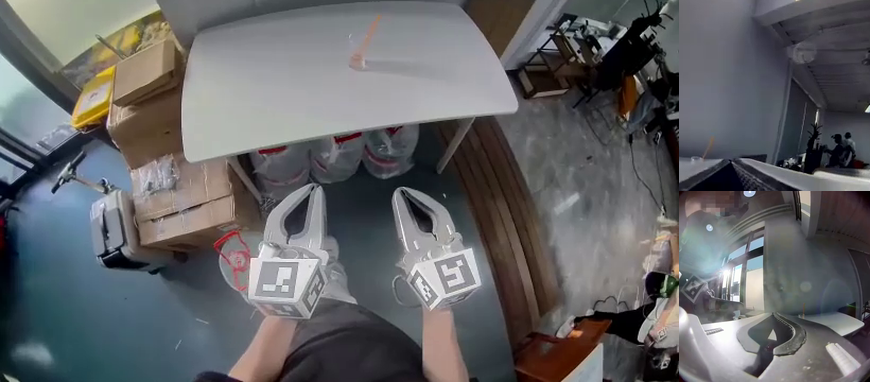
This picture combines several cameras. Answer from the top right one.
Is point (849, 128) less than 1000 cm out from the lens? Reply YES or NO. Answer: YES
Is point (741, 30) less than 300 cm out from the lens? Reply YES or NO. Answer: YES
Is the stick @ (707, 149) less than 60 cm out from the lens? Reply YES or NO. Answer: NO
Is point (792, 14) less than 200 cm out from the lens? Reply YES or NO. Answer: YES
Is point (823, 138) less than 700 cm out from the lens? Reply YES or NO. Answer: YES
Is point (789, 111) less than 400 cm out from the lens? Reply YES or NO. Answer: YES
